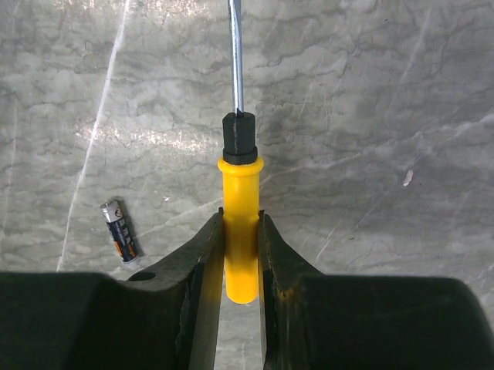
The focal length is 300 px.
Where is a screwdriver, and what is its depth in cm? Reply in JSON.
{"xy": [241, 166], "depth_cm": 11.7}
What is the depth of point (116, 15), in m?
0.135
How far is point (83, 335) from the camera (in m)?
0.031
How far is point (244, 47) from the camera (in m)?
0.135
